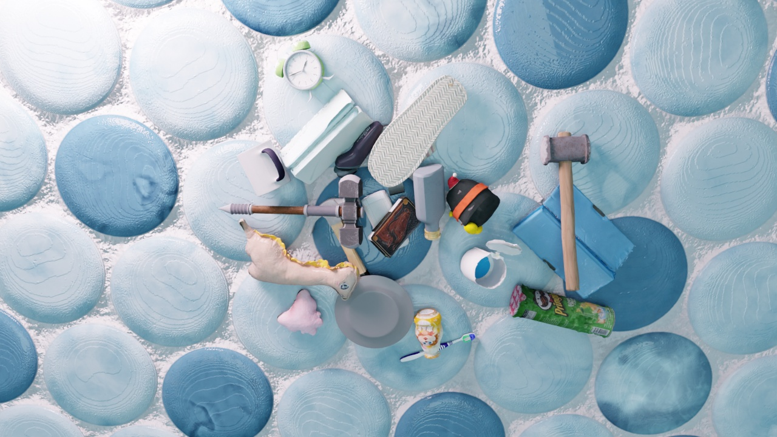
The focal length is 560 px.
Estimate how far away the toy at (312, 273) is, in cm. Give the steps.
Edges: (245, 245), (354, 290)
Real size: about 25.5 cm
Size in pixels = sqrt((354 - 245)^2 + (290 - 245)^2) = 118 px
Distance from the camera = focal length * real size / size in pixels = 560 * 25.5 / 118 = 121.0 cm
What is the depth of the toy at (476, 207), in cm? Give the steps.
Edges: (448, 180), (494, 211)
Real size: about 11.9 cm
Size in pixels = sqrt((494 - 448)^2 + (211 - 180)^2) = 55 px
Distance from the camera = focal length * real size / size in pixels = 560 * 11.9 / 55 = 121.2 cm
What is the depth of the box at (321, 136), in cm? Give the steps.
Edges: (359, 106), (291, 174)
Real size: about 20.1 cm
Size in pixels = sqrt((359 - 291)^2 + (174 - 106)^2) = 96 px
Distance from the camera = focal length * real size / size in pixels = 560 * 20.1 / 96 = 117.2 cm
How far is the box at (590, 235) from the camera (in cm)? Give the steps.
Edges: (538, 207), (613, 279)
Real size: about 22.6 cm
Size in pixels = sqrt((613 - 538)^2 + (279 - 207)^2) = 104 px
Distance from the camera = focal length * real size / size in pixels = 560 * 22.6 / 104 = 121.7 cm
